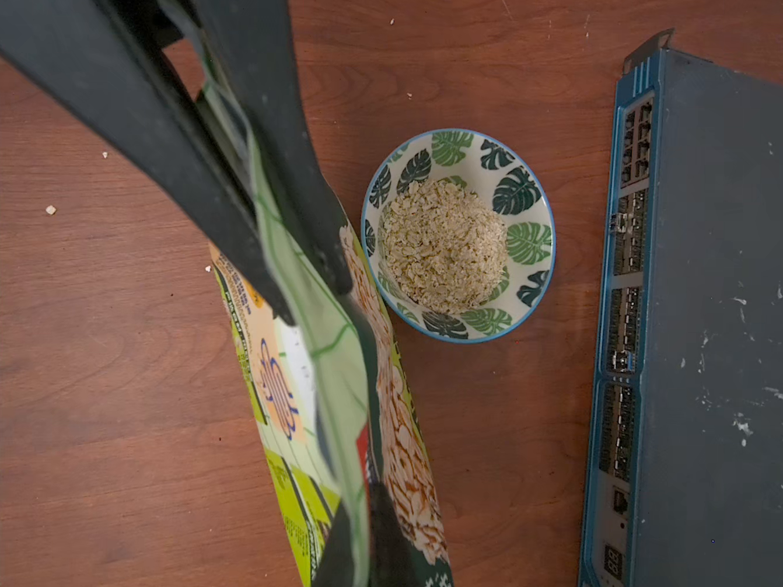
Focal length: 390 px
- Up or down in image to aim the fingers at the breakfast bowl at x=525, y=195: Up.
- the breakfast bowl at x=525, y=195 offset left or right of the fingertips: 100 millimeters right.
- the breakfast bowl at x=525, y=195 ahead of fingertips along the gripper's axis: 191 millimeters.
